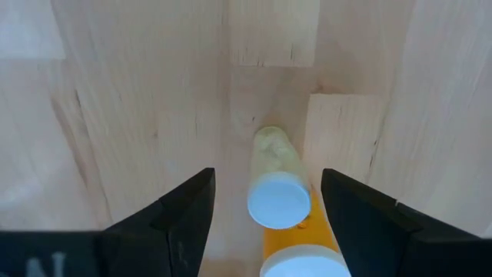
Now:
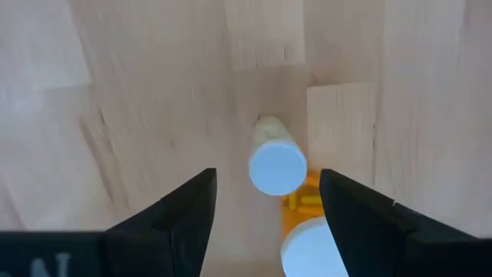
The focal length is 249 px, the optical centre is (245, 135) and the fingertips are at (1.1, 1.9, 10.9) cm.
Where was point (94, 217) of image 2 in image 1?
[66, 202]
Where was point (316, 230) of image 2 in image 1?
[308, 258]
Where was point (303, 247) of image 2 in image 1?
[292, 268]
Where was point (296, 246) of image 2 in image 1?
[283, 267]
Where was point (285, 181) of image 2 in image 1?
[285, 215]
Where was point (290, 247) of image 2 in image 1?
[275, 266]
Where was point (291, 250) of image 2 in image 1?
[277, 269]
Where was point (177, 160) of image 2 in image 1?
[161, 152]
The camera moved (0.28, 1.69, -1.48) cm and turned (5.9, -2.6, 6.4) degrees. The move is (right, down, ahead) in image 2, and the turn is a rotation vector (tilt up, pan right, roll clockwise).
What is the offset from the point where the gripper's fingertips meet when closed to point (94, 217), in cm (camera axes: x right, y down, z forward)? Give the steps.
Same point in image 1: (66, 202)
Lens distortion: small
Corrected for the turn = (66, 202) rotated by (-5.9, 2.6, -6.4) degrees = (86, 247)
Parallax in y = 247 - 217 = 30 px
Pixels from centre = 247 - 135 = 112 px
Depth = (focal length * move down - pixels from centre * move ahead) / parallax = (249 * 1.69 - 112 * (-1.48)) / 30 = (420.81 - (-165.76)) / 30 = 586.57 / 30 = 19.6 cm
Right of the camera ≈ -12.0 cm
Down from the camera ≈ 6.6 cm
From the fingertips = (right, down, depth) - fingertips = (-12.0, 6.6, 19.6) - (1.1, 1.9, 10.9) = (-13.1, 4.7, 8.7) cm
If I closed now, would that point be between the fingertips? no
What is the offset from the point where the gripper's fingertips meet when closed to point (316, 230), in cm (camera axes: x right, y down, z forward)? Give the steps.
Same point in image 1: (308, 258)
Lens distortion: small
Corrected for the turn = (308, 258) rotated by (-5.9, 2.6, -6.4) degrees = (340, 285)
Parallax in y = 285 - 230 = 55 px
Pixels from centre = 285 - 135 = 150 px
Depth = (focal length * move down - pixels from centre * move ahead) / parallax = (249 * 1.69 - 150 * (-1.48)) / 55 = (420.81 - (-222)) / 55 = 642.81 / 55 = 11.7 cm
Right of the camera = (x - centre x) * depth / focal length = (316 - 245) * 11.7 / 249 = 3.3 cm
Down from the camera = (y - centre y) * depth / focal length = (230 - 135) * 11.7 / 249 = 4.5 cm
From the fingertips = (right, down, depth) - fingertips = (3.3, 4.5, 11.7) - (1.1, 1.9, 10.9) = (2.2, 2.6, 0.8) cm
If I closed now, would that point be between the fingertips? no
